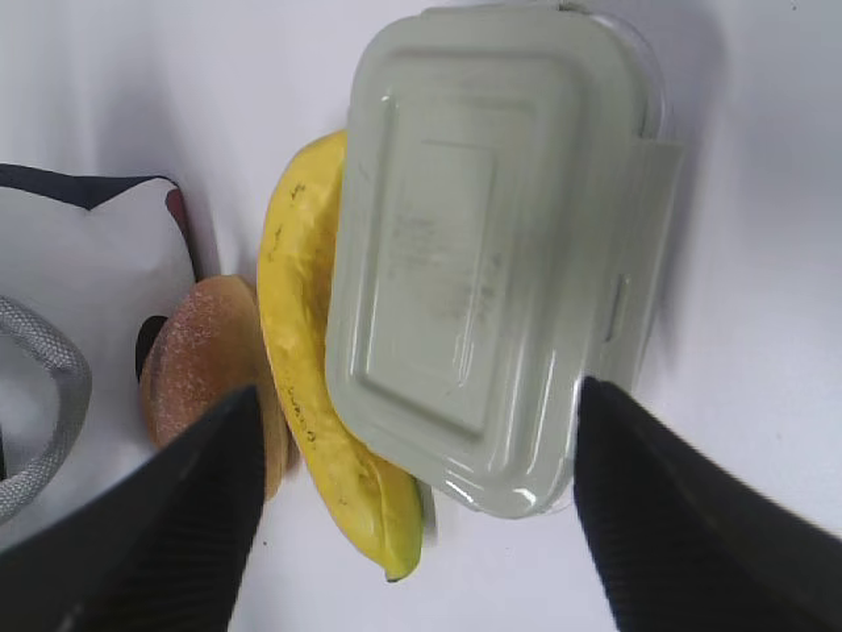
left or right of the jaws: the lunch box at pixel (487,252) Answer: right
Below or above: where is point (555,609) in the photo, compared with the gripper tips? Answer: below
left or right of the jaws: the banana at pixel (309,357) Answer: left
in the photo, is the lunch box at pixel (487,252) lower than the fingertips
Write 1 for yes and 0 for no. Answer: 0
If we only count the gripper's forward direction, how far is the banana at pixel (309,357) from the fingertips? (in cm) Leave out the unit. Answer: 14.0
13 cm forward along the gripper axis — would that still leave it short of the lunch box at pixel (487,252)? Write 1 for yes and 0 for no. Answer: 0
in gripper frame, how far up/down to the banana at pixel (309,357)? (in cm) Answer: down 6.6
